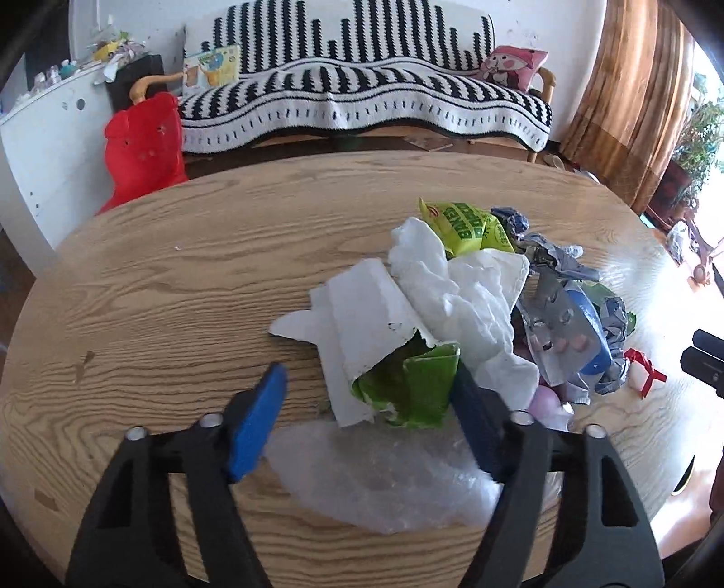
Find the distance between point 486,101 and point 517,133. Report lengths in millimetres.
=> Approx. 196 millimeters.
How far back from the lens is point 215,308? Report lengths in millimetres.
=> Approx. 202 millimeters.
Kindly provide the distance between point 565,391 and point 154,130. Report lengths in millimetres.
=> Approx. 1085 millimeters.
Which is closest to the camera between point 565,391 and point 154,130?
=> Point 565,391.
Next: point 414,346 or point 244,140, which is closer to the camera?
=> Point 414,346.
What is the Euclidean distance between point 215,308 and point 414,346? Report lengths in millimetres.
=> Approx. 169 millimeters.
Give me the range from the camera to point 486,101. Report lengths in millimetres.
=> Approx. 750 millimeters.
